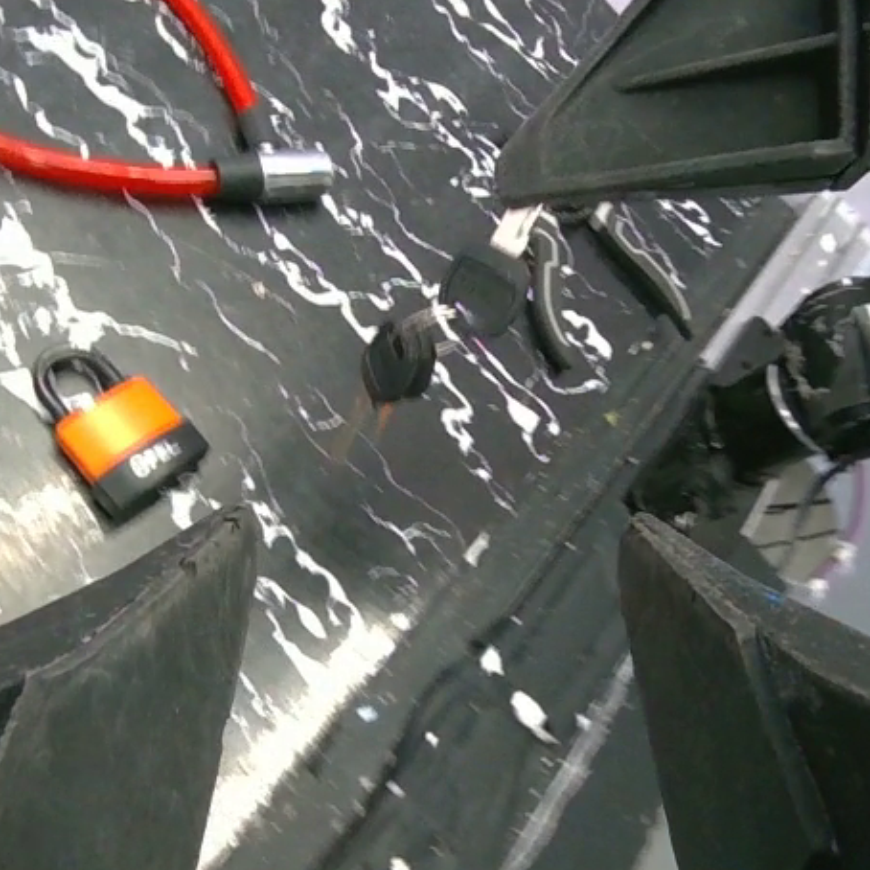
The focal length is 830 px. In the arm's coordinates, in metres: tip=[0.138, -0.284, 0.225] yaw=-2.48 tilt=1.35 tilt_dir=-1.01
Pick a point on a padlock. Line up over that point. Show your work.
Padlock: pixel (131, 443)
Going straight down, the gripper lands at: (200, 692)
Gap right in the image ~ -0.043 m
Gap up in the image ~ 0.088 m
Image right, in the arm's axes = (cos(yaw), sin(yaw)) = (cos(-2.48), sin(-2.48)) = (-0.789, -0.614)
Image up, in the arm's axes = (-sin(yaw), cos(yaw)) = (0.614, -0.789)
Move = gap right * image right + gap up * image up = -0.043 * (-0.789, -0.614) + 0.088 * (0.614, -0.789) = (0.088, -0.043) m
Goal = tip + move = (0.138, -0.284) + (0.088, -0.043) = (0.226, -0.327) m
Distance to move = sqrt(0.088**2 + (-0.043)**2) = 0.098 m
Already lined up (within 0.02 m)? 0.098 >= 0.02, so no
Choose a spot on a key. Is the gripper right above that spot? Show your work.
Key: pixel (493, 265)
Going straight down, the gripper lands at: (200, 692)
Gap right in the image ~ 0.027 m
Gap up in the image ~ 0.083 m
Image right, in the arm's axes = (cos(yaw), sin(yaw)) = (cos(-2.48), sin(-2.48)) = (-0.789, -0.614)
Image up, in the arm's axes = (-sin(yaw), cos(yaw)) = (0.614, -0.789)
Move = gap right * image right + gap up * image up = 0.027 * (-0.789, -0.614) + 0.083 * (0.614, -0.789) = (0.030, -0.082) m
Goal = tip + move = (0.138, -0.284) + (0.030, -0.082) = (0.168, -0.366) m
Distance to move = sqrt(0.030**2 + (-0.082)**2) = 0.087 m
Lined up (within 0.02 m)? 0.087 >= 0.02, so no
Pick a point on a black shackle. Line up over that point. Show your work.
Black shackle: pixel (64, 361)
Going straight down, the gripper lands at: (200, 692)
Gap right in the image ~ -0.074 m
Gap up in the image ~ 0.127 m
Image right, in the arm's axes = (cos(yaw), sin(yaw)) = (cos(-2.48), sin(-2.48)) = (-0.789, -0.614)
Image up, in the arm's axes = (-sin(yaw), cos(yaw)) = (0.614, -0.789)
Move = gap right * image right + gap up * image up = -0.074 * (-0.789, -0.614) + 0.127 * (0.614, -0.789) = (0.136, -0.055) m
Goal = tip + move = (0.138, -0.284) + (0.136, -0.055) = (0.274, -0.339) m
Distance to move = sqrt(0.136**2 + (-0.055)**2) = 0.147 m
Already lined up (within 0.02 m)? 0.147 >= 0.02, so no
